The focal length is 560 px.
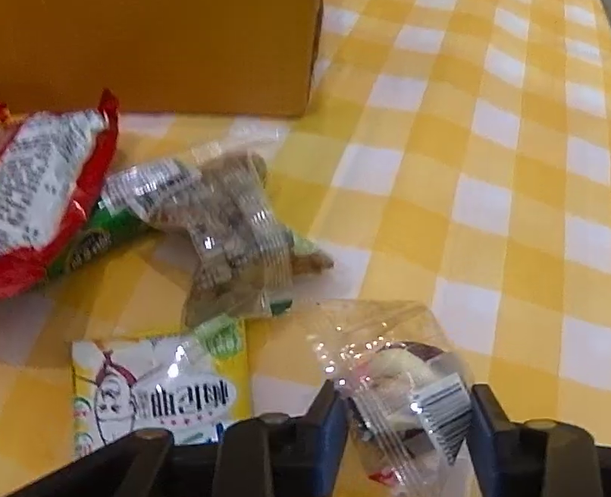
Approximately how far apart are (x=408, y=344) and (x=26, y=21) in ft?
0.707

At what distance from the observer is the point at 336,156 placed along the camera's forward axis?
10.22 inches

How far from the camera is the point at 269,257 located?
7.49 inches

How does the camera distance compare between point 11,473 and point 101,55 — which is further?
point 101,55

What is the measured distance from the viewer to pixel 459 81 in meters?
0.304

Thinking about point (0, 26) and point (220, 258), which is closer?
point (220, 258)

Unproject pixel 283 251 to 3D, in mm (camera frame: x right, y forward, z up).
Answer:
(-8, 191, -1)

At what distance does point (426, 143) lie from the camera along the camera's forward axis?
0.270m

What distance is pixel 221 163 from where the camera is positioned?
207 millimetres

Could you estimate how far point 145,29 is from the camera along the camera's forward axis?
231 mm

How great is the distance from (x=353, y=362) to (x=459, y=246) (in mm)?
116

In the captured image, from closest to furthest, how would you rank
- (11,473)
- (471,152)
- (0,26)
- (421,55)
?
(11,473) → (0,26) → (471,152) → (421,55)

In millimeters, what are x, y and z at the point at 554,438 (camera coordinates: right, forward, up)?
(41, 86, -33)

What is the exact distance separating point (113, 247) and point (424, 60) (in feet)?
0.668

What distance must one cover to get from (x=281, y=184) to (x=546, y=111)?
16.4 centimetres

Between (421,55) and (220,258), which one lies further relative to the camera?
(421,55)

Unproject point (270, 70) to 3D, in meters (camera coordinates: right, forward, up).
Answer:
(-0.018, 0.251, 0.080)

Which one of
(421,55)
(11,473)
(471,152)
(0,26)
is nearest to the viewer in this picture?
(11,473)

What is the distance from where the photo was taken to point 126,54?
241 millimetres

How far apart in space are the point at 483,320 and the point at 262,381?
0.088 metres

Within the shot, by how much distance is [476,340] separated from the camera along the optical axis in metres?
0.206

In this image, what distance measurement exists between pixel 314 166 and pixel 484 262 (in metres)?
0.086

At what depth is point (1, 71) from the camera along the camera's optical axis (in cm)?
24.2
